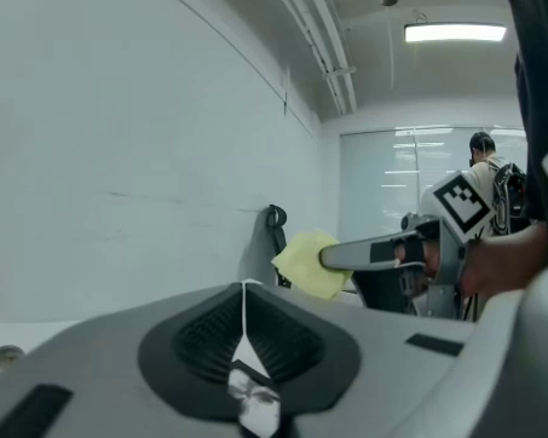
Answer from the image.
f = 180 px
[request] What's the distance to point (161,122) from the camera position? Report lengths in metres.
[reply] It's 0.607 metres away.
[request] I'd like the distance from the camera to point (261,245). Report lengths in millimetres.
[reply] Roughly 1366 millimetres.
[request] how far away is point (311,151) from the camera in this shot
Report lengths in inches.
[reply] I'd say 88.1 inches.
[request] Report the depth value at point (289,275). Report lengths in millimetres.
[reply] 210 millimetres from the camera.
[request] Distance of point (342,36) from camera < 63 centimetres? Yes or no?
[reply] No
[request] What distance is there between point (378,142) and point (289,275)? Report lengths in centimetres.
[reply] It's about 283.0 centimetres.
